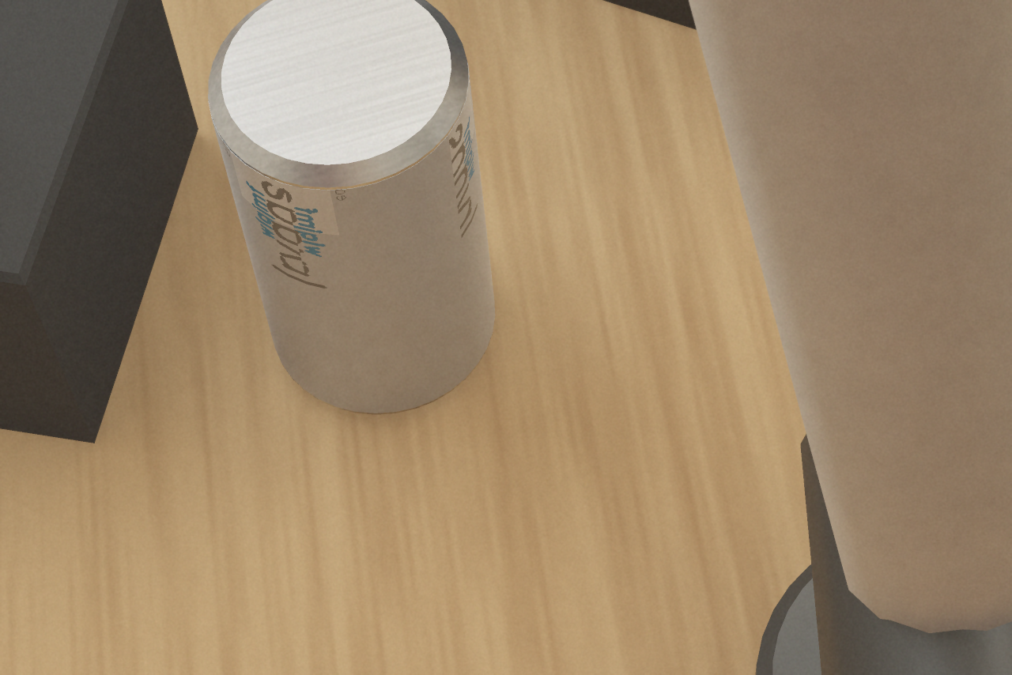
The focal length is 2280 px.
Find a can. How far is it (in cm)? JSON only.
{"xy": [359, 195], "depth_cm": 56.1}
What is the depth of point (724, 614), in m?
0.621
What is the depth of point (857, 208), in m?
0.345
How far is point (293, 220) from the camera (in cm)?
57.4
